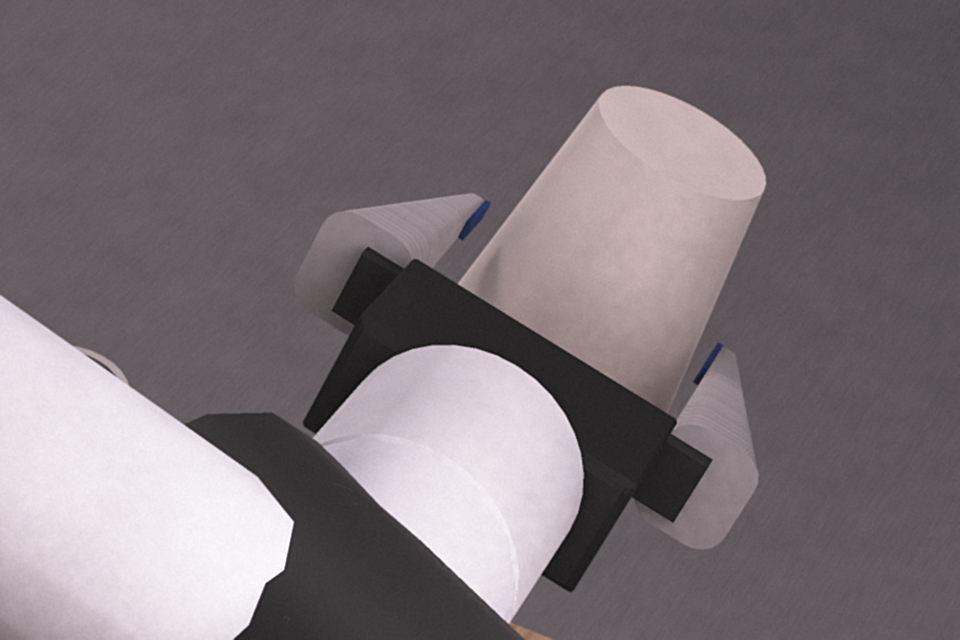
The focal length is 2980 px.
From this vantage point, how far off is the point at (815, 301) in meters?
2.79
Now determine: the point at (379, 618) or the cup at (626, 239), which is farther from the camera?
cup at (626, 239)
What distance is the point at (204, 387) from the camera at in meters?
2.67
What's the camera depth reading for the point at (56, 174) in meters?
2.92
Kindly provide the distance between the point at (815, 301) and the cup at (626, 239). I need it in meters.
1.84
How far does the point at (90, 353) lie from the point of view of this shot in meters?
1.18
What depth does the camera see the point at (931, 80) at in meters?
3.08
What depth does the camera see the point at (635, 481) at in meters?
0.86
